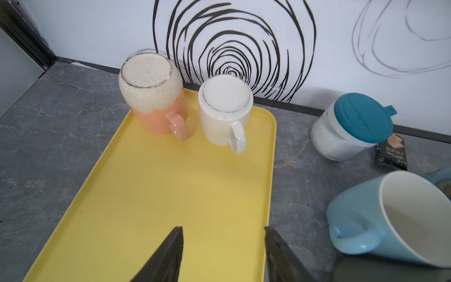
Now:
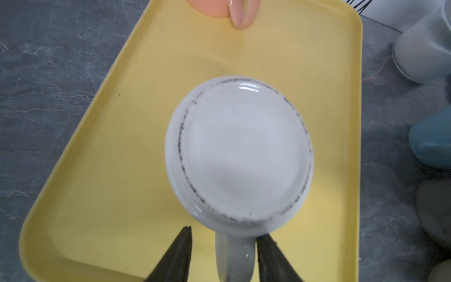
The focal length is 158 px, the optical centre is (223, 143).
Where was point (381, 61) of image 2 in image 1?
[301, 146]
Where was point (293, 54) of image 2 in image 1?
[219, 155]
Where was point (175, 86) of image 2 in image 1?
[122, 197]
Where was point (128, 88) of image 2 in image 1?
[88, 205]
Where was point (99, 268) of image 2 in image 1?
out of view
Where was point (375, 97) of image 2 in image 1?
[293, 180]
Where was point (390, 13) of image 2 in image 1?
[312, 100]
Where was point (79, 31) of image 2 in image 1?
[64, 164]
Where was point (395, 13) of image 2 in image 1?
[315, 100]
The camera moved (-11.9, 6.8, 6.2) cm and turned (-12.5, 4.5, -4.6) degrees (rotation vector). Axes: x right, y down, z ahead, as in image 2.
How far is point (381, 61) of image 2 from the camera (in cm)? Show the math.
Match in image 1: (301, 146)
Lens distortion: small, but non-square pixels can throw off triangulation
Depth by eye ≈ 24.3 cm
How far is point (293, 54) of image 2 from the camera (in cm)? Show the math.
Match in image 1: (219, 155)
Lens distortion: small, but non-square pixels can throw off triangulation
Depth by eye ≈ 20.7 cm
